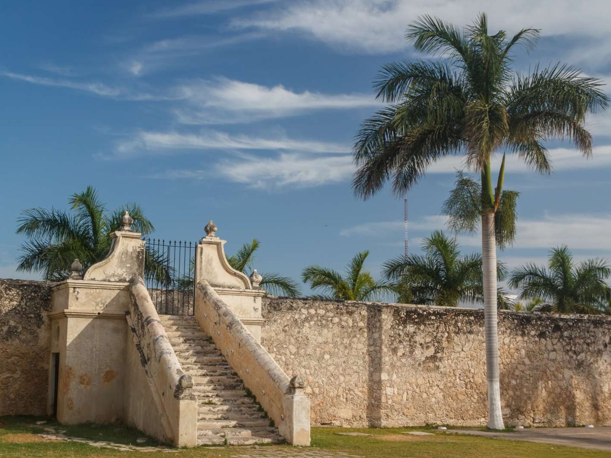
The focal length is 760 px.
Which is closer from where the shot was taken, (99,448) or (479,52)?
(99,448)

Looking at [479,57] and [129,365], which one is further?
[479,57]

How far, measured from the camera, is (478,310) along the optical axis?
59.3 feet

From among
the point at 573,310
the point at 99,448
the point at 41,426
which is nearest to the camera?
the point at 99,448

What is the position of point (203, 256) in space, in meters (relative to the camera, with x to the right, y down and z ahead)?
(-1.95, 0.52, 14.45)

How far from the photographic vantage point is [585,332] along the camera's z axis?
62.6 feet

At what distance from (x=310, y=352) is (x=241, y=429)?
5.03m

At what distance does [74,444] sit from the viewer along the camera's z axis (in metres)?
10.5

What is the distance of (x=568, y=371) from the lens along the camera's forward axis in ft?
61.7

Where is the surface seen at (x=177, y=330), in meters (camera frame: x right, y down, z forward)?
(-2.33, 1.85, 13.80)

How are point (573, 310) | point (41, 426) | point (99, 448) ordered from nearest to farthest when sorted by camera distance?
point (99, 448) → point (41, 426) → point (573, 310)

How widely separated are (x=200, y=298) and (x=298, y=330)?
274 cm

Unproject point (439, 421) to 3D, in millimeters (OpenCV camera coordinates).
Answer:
(3021, 4363, 17162)

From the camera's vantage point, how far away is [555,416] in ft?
60.8

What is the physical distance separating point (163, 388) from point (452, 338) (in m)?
8.41

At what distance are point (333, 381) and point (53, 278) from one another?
25.8 feet

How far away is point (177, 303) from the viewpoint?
15.4 meters

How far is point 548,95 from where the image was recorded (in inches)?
657

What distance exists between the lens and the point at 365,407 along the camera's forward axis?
16.4 meters

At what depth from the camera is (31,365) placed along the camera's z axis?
1384cm

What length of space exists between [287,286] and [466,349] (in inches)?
212

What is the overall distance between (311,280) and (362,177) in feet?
14.0

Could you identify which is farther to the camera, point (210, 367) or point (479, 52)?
point (479, 52)
